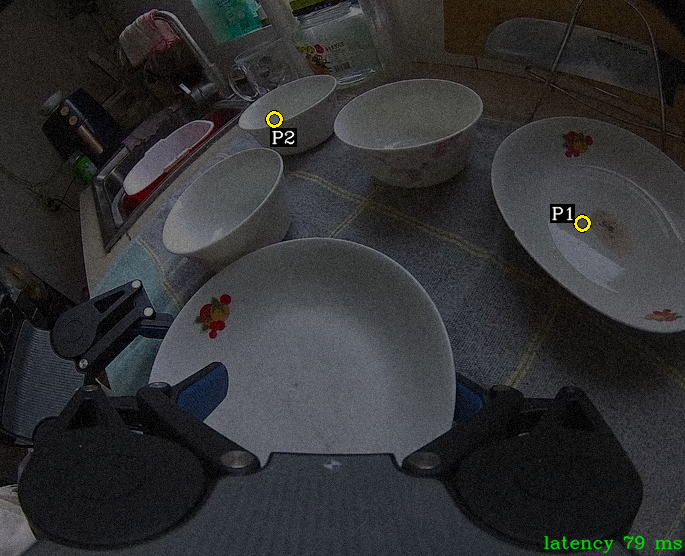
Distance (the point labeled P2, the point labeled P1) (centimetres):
32
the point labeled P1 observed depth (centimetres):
15
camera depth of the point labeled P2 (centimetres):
32
